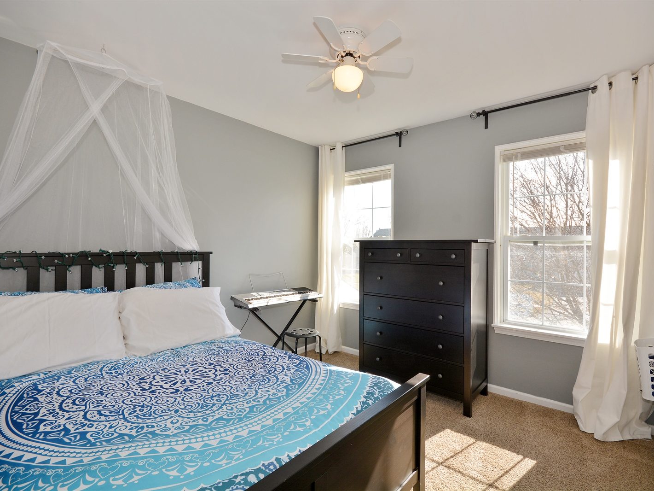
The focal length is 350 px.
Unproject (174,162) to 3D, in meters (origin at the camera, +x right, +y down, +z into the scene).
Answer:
(-1.13, -0.62, 2.62)

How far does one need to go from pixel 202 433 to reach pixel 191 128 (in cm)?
270

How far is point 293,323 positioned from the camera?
4123 mm

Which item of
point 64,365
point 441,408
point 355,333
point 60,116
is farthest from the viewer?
point 355,333

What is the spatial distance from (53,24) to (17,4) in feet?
0.56

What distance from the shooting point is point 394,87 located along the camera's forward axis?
2712 mm

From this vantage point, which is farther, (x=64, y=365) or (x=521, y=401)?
(x=521, y=401)

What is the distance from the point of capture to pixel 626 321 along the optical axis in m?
2.25

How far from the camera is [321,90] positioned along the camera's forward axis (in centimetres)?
281

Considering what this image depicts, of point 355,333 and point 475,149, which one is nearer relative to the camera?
point 475,149

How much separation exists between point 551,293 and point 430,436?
60.2 inches

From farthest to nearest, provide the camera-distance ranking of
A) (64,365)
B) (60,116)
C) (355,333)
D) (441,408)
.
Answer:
(355,333), (441,408), (60,116), (64,365)

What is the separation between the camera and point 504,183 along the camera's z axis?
305 centimetres

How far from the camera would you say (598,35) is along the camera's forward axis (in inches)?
78.0

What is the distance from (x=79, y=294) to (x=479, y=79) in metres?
3.03

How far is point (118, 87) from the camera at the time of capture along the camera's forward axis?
232cm

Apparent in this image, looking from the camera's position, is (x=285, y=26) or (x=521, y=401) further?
(x=521, y=401)

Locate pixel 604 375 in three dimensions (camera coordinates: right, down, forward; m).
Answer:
(1.94, 0.91, 2.34)

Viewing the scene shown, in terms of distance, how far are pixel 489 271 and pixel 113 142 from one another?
311 centimetres

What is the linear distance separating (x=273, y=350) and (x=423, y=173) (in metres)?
2.38

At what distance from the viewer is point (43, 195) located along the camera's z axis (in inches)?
86.4

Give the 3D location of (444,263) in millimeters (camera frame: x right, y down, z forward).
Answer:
(957, 143, 2773)

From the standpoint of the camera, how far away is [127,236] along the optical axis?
101 inches
